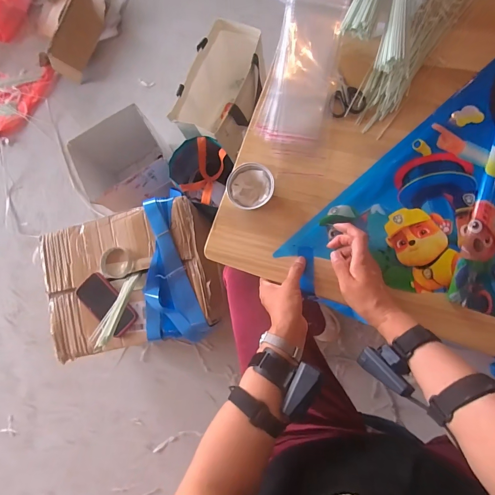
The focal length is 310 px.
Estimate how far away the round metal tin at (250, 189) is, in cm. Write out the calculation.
Endpoints: (225, 186), (274, 186)
True span: about 8.8 cm
Span in pixels = 274 - 225 = 49 px
Depth = focal length * true span / span in pixels = 310 * 8.8 / 49 = 55.7 cm
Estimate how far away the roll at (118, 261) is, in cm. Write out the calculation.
Endpoints: (100, 263), (132, 263)
True span: about 8.6 cm
Span in pixels = 132 - 100 = 32 px
Depth = focal length * true span / span in pixels = 310 * 8.6 / 32 = 83.3 cm
